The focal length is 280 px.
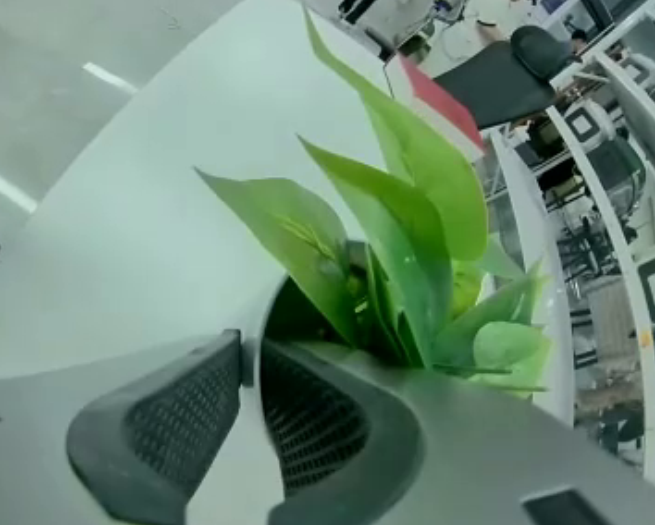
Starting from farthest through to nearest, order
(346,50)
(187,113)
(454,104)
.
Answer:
(454,104) > (346,50) > (187,113)

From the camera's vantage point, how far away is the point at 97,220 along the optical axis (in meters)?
0.158

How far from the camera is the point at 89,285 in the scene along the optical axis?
5.90 inches

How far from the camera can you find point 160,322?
0.179 m

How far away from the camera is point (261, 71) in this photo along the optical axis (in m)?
0.310

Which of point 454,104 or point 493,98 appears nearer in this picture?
point 454,104

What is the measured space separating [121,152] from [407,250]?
225mm

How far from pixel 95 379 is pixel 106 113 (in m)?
1.299

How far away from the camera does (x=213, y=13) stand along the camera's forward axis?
4.535 feet

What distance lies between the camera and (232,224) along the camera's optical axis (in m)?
0.233

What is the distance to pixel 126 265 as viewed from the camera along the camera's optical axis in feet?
0.556

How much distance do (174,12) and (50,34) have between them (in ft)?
2.819

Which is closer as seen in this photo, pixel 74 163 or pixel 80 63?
pixel 74 163

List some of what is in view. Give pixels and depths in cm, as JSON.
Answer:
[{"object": "tabletop", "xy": [193, 130], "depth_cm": 22.6}]

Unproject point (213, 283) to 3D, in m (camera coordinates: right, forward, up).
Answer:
(-0.089, 0.212, -0.020)

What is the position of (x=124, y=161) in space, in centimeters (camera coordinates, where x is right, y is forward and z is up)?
(-16.4, 17.7, 7.8)

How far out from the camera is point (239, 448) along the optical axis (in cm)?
19.1

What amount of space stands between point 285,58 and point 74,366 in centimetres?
45.7
